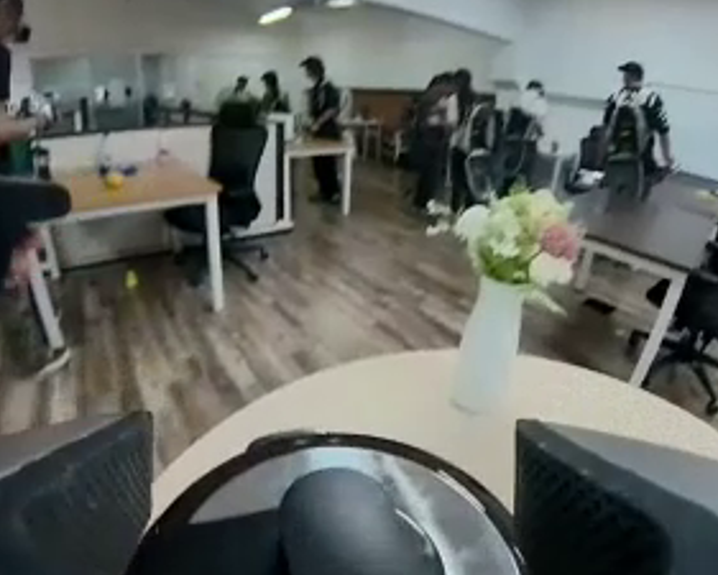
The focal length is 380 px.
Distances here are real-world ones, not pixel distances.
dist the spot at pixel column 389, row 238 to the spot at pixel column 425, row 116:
1342 millimeters
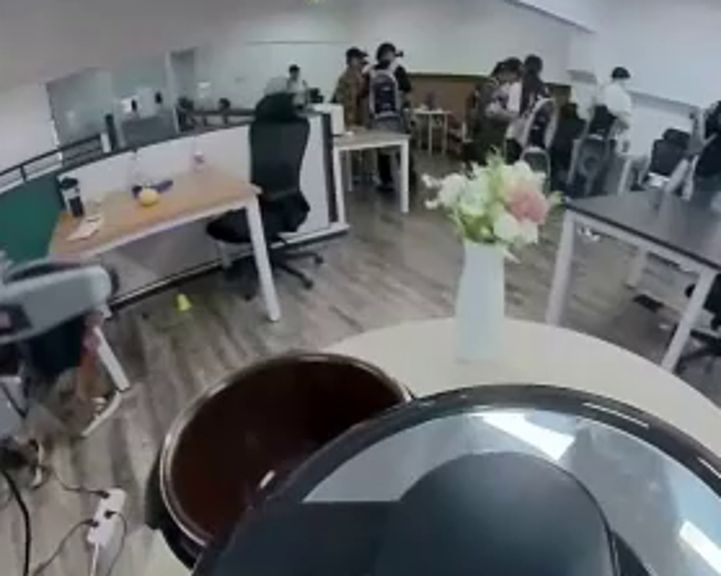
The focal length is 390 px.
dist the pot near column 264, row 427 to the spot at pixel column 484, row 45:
6707 millimeters
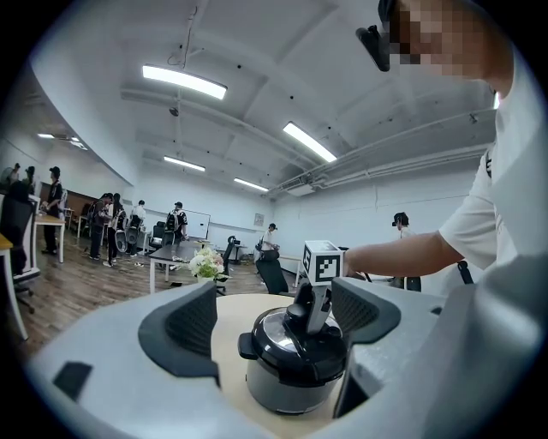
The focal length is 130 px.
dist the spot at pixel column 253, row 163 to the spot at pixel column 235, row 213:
2182 millimeters
